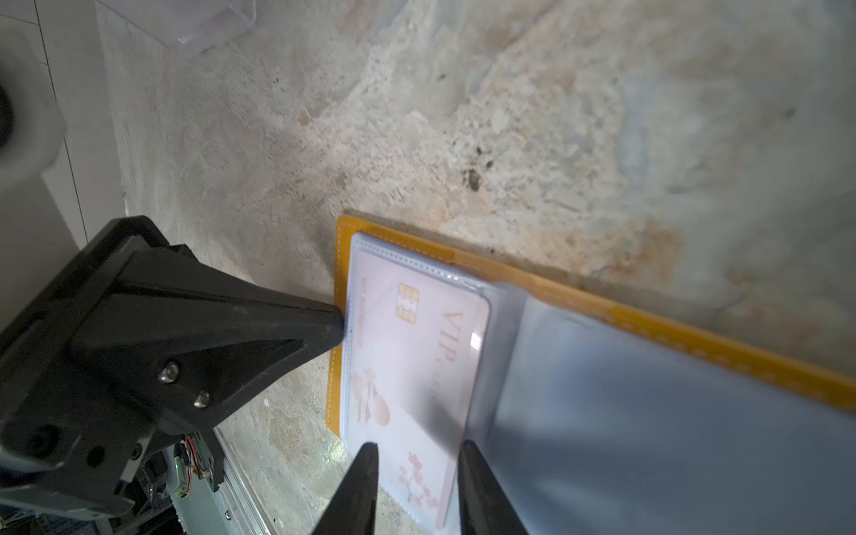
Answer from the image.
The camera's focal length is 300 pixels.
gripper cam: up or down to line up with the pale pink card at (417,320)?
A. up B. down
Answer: A
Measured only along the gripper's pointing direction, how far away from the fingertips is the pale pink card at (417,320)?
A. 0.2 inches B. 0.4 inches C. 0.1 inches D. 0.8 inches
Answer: D
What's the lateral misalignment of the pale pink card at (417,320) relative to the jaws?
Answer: Right: 0.1 inches.
